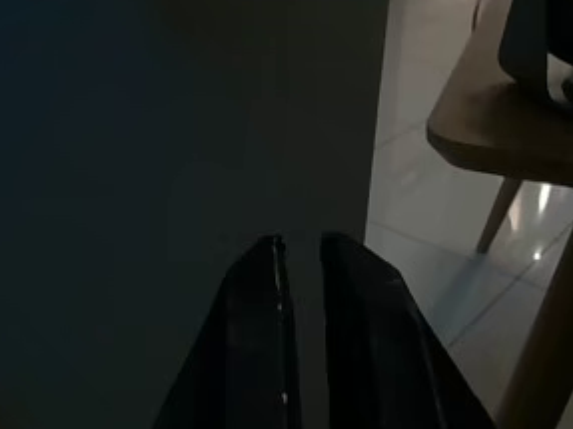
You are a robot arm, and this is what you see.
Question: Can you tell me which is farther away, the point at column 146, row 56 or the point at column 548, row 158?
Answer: The point at column 548, row 158.

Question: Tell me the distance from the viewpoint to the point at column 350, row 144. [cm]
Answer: About 36.9 centimeters.

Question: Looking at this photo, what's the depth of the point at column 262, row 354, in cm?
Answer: About 8.1 centimeters.

